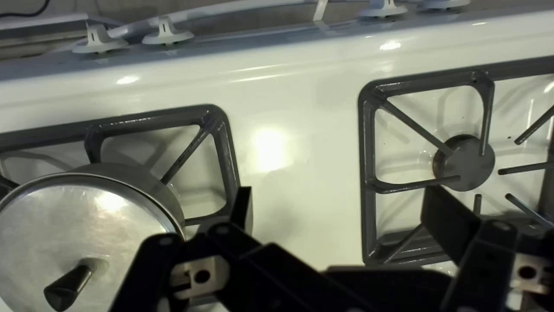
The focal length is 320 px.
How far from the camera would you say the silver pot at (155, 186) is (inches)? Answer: 11.3 inches.
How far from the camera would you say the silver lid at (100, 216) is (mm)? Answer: Maybe 251 millimetres.
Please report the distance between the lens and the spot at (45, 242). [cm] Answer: Maybe 25.1 centimetres.
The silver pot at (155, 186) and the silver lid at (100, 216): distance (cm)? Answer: Roughly 5.1 centimetres.
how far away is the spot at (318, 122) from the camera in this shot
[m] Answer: 0.345 metres or so.
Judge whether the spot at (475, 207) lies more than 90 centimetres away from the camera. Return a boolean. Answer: False
